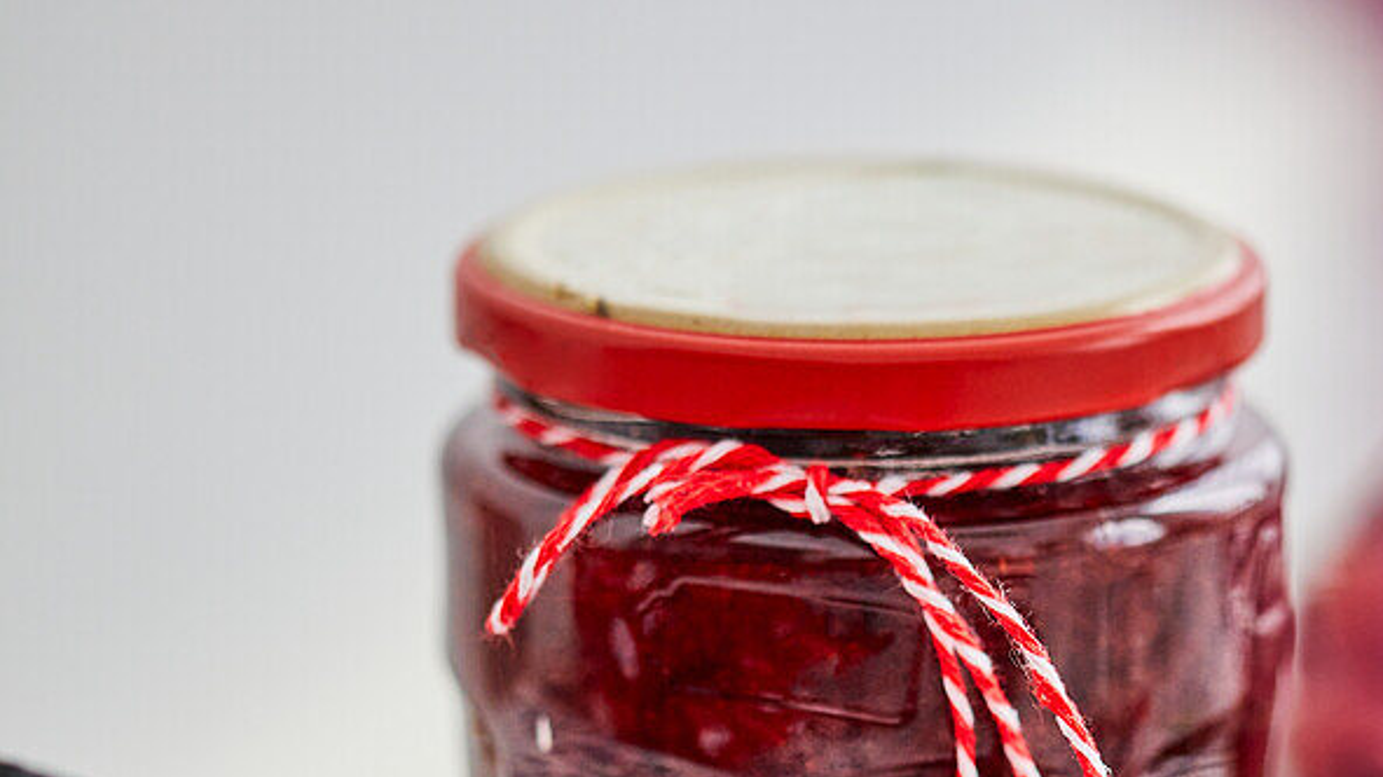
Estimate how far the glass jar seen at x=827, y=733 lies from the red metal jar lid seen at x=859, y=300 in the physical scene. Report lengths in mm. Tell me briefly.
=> About 44 mm.
